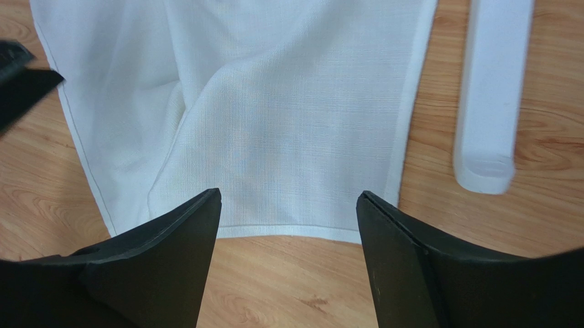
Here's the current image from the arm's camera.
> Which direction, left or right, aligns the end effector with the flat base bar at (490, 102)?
right
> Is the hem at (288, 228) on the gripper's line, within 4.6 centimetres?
no
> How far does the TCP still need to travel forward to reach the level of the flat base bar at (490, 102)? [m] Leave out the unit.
0.066
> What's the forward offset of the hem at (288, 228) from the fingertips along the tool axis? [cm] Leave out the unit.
3.6
